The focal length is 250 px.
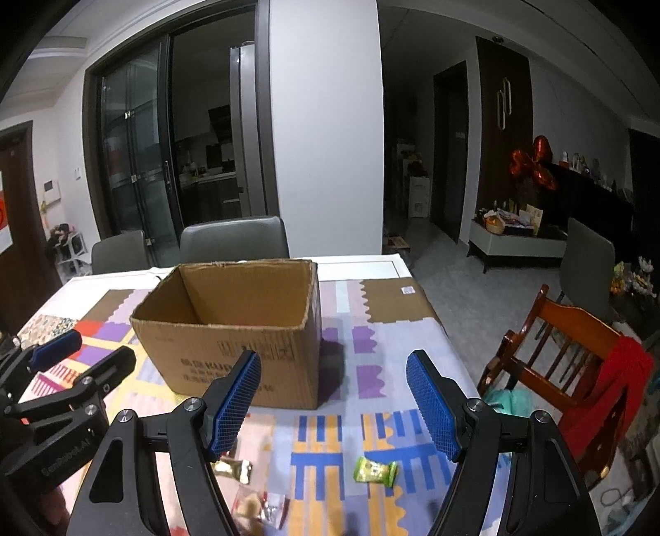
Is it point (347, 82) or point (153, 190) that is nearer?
point (347, 82)

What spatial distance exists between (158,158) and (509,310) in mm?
2711

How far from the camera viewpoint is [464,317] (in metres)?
1.52

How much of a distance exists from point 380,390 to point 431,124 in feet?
11.81

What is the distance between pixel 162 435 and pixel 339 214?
1426mm

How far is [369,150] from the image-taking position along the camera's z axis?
126.3cm

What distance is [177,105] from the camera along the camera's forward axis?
8.811 ft

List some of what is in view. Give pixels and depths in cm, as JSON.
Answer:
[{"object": "green candy", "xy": [374, 470], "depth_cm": 20.8}]

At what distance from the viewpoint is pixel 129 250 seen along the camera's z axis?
2.635 ft

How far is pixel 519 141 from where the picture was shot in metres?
1.70

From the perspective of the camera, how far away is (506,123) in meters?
1.65

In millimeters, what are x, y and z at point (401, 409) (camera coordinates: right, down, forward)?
(95, 186, 291)

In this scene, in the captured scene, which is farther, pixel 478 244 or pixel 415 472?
pixel 478 244

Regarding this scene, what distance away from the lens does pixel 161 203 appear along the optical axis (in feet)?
4.84

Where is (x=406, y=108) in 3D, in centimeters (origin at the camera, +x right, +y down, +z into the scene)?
(114.0, -244.3, 319.9)

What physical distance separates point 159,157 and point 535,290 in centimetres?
314.2

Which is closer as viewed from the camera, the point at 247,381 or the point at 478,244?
the point at 247,381

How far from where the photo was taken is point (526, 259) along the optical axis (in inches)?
80.39
